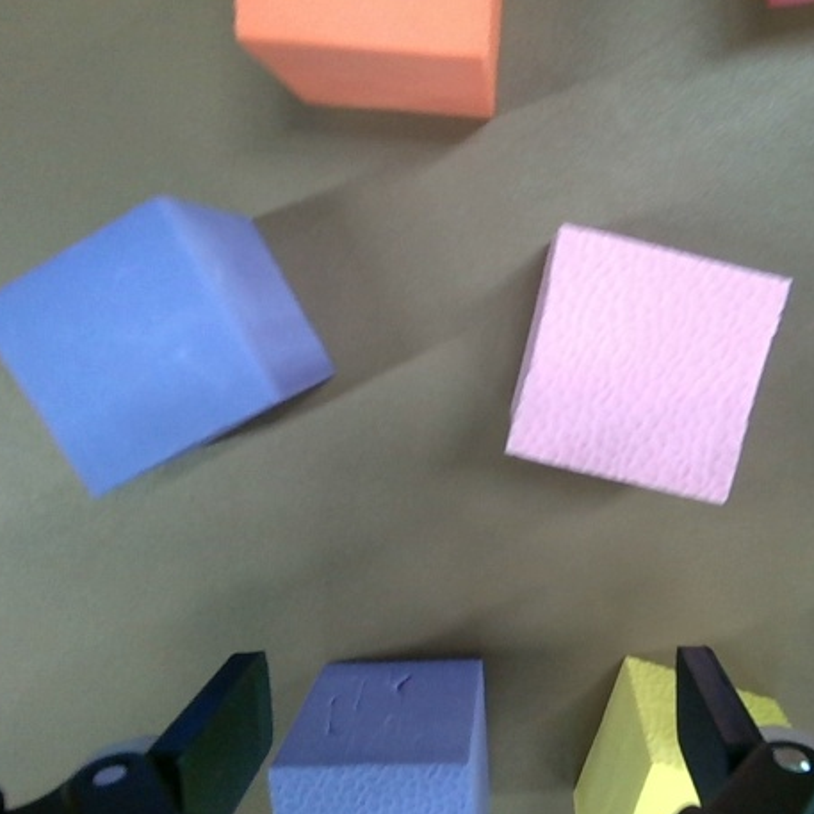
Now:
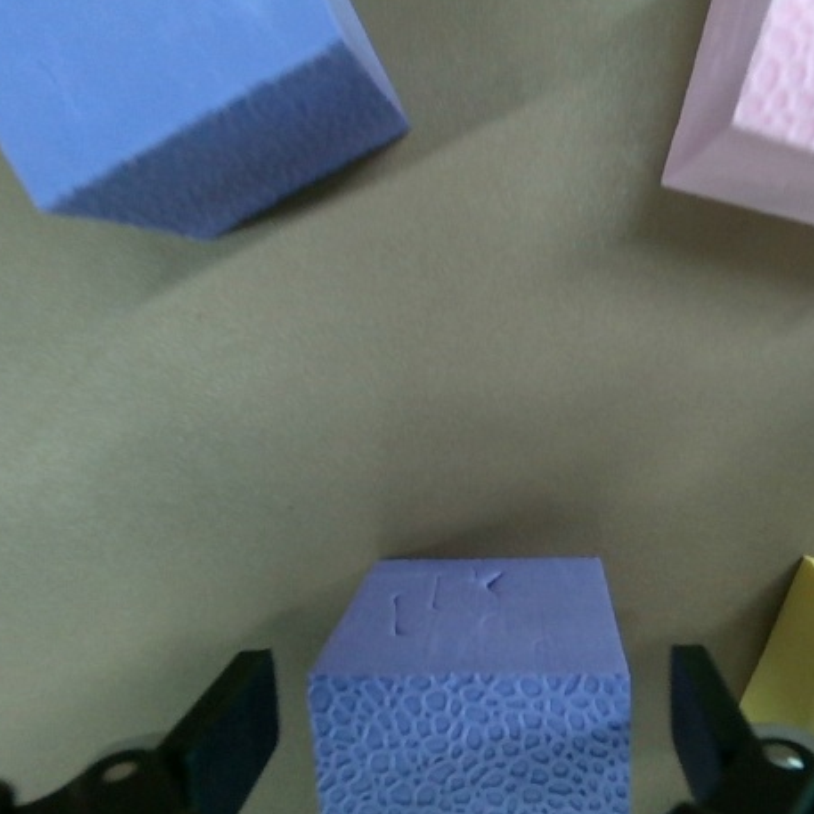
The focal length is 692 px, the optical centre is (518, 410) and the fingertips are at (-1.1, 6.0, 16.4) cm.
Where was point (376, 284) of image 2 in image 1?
[315, 479]
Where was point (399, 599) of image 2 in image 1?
[335, 702]
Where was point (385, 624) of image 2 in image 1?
[322, 724]
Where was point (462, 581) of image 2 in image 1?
[380, 684]
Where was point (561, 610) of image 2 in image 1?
[441, 709]
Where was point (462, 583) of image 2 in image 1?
[380, 686]
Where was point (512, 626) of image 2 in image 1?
[405, 724]
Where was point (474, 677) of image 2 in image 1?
[372, 767]
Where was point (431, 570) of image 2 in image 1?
[361, 674]
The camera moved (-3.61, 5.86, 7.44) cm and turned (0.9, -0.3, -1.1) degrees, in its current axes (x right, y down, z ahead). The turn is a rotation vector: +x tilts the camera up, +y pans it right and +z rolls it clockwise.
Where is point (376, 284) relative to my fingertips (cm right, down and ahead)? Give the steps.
Same point in image 1: (315, 479)
Lens distortion: small
Without the rotation = (315, 479) rotated by (-0.9, 0.3, 1.1) degrees = (317, 486)
Parallax in y = 486 - 284 = 202 px
Pixels from centre = 486 - 410 = 76 px
Depth = (focal length * move down - pixels from centre * move ahead) / parallax = (692 * 5.86 - 76 * 7.44) / 202 = (4055.12 - 565.44) / 202 = 3489.68 / 202 = 17.3 cm
Right of the camera = (x - centre x) * depth / focal length = (376 - 518) * 17.3 / 692 = -3.5 cm
Down from the camera = (y - centre y) * depth / focal length = (284 - 410) * 17.3 / 692 = -3.2 cm
Offset = (right, down, depth) - fingertips = (-3.5, -3.2, 17.3) - (-1.1, 6.0, 16.4) = (-2.4, -9.2, 0.9) cm
Would closing now pinch that exact spot? no
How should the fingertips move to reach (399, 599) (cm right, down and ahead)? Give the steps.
Same point in image 1: (335, 702)
Lens distortion: small
Without the rotation = (335, 702) rotated by (-0.9, 0.3, 1.1) degrees = (332, 711)
Parallax in y = 711 - 599 = 112 px
Pixels from centre = 711 - 410 = 301 px
Depth = (focal length * move down - pixels from centre * move ahead) / parallax = (692 * 5.86 - 301 * 7.44) / 112 = (4055.12 - 2239.44) / 112 = 1815.68 / 112 = 16.2 cm
Right of the camera = (x - centre x) * depth / focal length = (399 - 518) * 16.2 / 692 = -2.8 cm
Down from the camera = (y - centre y) * depth / focal length = (599 - 410) * 16.2 / 692 = 4.4 cm
Offset = (right, down, depth) - fingertips = (-2.8, 4.4, 16.2) - (-1.1, 6.0, 16.4) = (-1.7, -1.6, -0.2) cm
Would closing now pinch that exact spot? maybe
